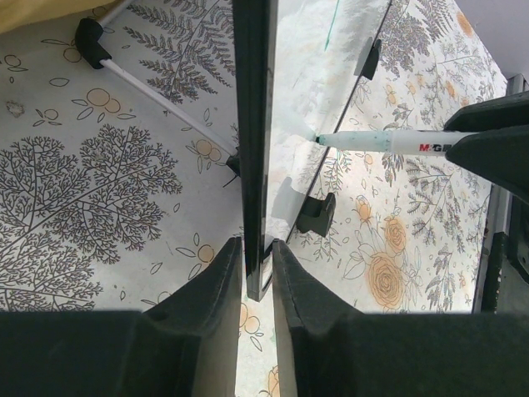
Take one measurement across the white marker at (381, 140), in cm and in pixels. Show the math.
True size ~ 5.5 cm
Edge pixels: (316, 137), (454, 144)
Apparent size = sqrt((454 - 316)**2 + (144 - 137)**2) = 138 px
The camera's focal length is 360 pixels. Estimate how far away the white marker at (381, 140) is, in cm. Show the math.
Depth = focal length * true size / apparent size = 360 * 5.5 / 138 = 14.3 cm
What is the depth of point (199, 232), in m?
0.19
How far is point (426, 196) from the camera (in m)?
0.33
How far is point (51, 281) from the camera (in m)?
0.15
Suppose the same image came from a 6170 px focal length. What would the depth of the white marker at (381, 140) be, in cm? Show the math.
Depth = focal length * true size / apparent size = 6170 * 5.5 / 138 = 245.9 cm
